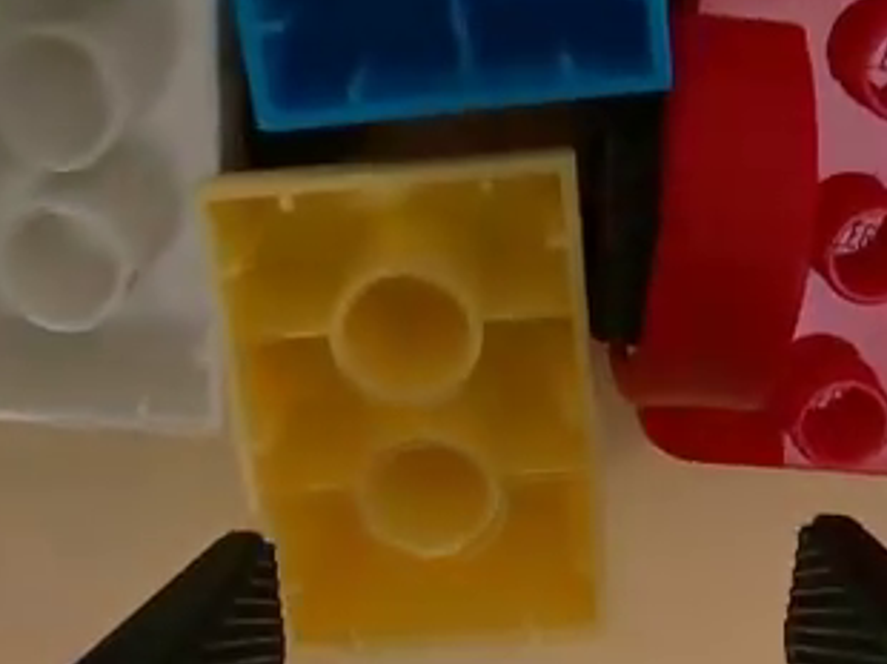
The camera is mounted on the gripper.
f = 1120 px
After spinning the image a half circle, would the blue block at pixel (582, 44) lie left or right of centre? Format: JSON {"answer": "left"}
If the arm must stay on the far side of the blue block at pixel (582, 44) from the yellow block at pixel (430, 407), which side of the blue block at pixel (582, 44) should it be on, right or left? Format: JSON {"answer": "right"}
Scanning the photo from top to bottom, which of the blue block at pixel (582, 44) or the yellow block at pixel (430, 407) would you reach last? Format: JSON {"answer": "the yellow block"}
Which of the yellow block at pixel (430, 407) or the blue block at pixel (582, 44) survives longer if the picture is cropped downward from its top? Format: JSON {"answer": "the yellow block"}
